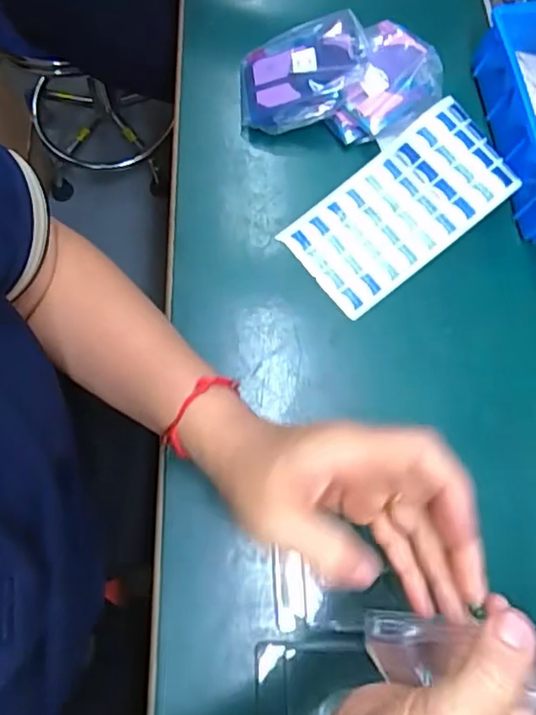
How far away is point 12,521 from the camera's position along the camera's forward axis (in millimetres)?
301

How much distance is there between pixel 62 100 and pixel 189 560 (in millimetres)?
1086

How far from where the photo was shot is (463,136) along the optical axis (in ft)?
1.549

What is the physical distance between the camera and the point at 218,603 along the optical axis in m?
0.441

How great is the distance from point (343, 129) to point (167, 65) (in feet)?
1.304

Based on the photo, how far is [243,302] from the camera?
1.606ft

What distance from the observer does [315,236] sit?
0.491 metres

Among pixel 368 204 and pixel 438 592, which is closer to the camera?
pixel 438 592

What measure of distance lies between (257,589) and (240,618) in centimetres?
2.0

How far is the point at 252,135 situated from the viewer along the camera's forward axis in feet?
1.691

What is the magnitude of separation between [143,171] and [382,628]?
42.28 inches

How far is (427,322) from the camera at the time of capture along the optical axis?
48.9cm

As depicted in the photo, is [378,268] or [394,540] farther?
[378,268]

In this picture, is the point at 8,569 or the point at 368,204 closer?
the point at 8,569

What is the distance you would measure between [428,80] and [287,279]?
8.42 inches

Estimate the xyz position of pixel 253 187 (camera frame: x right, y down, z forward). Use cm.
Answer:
(-1.2, -14.5, 49.9)

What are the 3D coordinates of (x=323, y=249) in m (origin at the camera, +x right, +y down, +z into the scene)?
(0.044, -0.090, 0.490)

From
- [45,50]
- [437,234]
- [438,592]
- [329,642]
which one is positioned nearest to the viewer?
[438,592]

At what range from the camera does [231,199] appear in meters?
0.497

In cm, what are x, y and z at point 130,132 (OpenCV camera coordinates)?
(-28.2, -46.5, 117.4)

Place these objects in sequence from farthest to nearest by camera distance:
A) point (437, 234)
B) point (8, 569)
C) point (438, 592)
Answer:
point (437, 234), point (438, 592), point (8, 569)

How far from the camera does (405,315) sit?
1.600 ft

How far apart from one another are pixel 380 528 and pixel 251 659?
0.474ft
